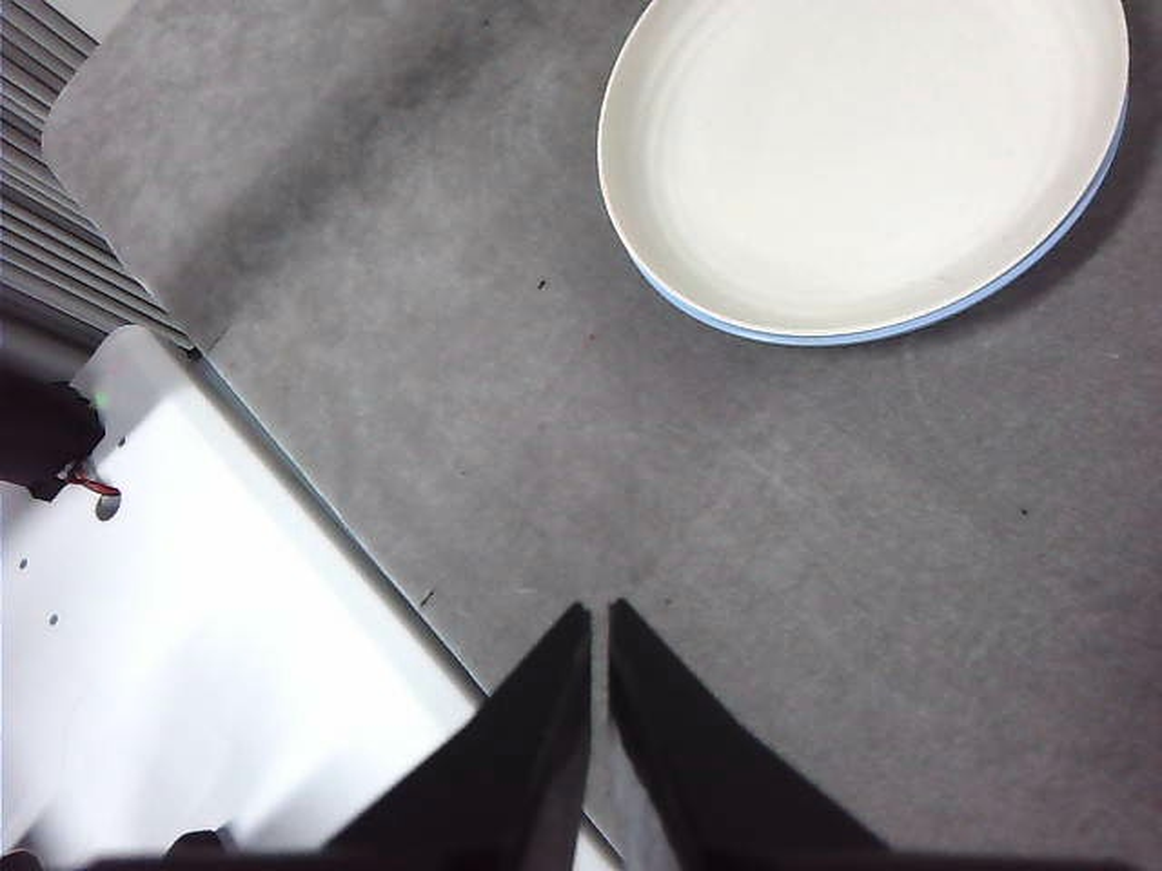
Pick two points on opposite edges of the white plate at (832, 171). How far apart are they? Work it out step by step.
Physical size ≈ 19.3 cm
Opposite edges: (600, 172), (1104, 172)
Size in the image = 1104 - 600 = 504 px
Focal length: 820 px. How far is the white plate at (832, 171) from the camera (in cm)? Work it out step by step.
Distance from the camera = focal length * physical size / size in the image = 820 * 19.3 / 504 = 31.4 cm
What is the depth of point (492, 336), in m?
0.397
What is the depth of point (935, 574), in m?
0.287
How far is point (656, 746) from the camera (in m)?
0.081
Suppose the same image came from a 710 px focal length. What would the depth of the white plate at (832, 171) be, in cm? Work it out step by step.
Distance from the camera = focal length * physical size / size in the image = 710 * 19.3 / 504 = 27.2 cm
